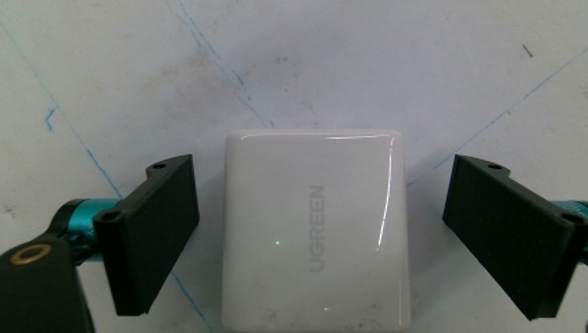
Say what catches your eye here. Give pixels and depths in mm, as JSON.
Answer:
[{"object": "glossy white charger block", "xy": [315, 229], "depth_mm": 71}]

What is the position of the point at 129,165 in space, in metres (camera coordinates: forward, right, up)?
(0.100, -0.055, 0.000)

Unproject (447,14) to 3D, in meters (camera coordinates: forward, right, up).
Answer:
(0.107, 0.055, 0.055)

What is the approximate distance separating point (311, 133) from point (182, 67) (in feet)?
0.193

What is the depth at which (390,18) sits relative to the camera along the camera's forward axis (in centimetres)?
10.7

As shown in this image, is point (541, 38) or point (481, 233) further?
point (541, 38)

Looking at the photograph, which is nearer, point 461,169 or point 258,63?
point 461,169

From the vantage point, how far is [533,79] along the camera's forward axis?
0.342ft

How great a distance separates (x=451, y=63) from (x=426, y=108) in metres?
0.019

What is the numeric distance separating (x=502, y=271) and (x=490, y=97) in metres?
0.062

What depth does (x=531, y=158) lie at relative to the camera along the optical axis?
0.101 meters

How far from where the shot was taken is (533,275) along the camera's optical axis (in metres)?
0.061

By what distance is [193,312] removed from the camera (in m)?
0.095

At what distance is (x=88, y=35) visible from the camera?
106 mm

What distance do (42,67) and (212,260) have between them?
90 mm

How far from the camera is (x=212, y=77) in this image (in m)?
0.104

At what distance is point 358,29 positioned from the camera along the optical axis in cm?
10.6
